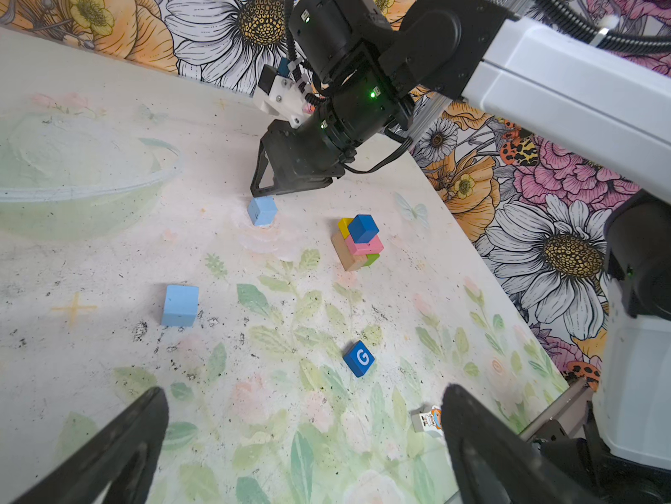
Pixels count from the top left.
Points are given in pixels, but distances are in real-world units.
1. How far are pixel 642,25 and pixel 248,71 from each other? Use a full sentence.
The straight-line distance between pixel 642,25 and pixel 248,71 is 75.7 centimetres.
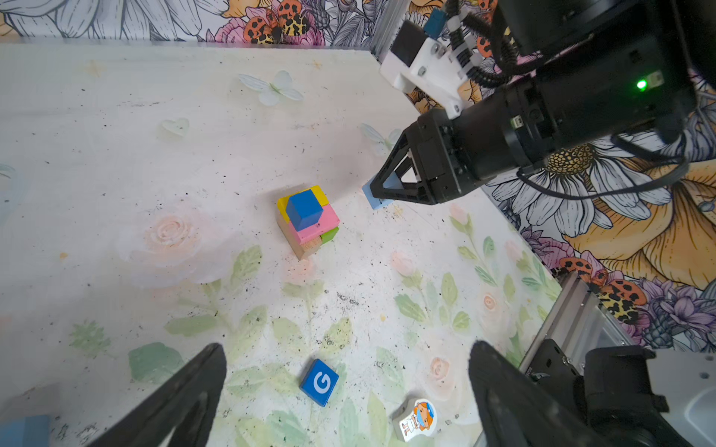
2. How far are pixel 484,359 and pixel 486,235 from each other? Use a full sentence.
The straight-line distance between pixel 484,359 and pixel 486,235 is 46.5 centimetres.
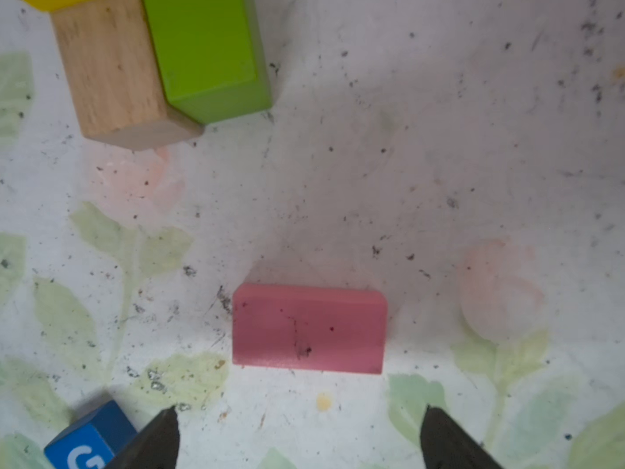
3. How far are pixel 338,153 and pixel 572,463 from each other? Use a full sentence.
The straight-line distance between pixel 338,153 and pixel 572,463 is 16.7 centimetres.
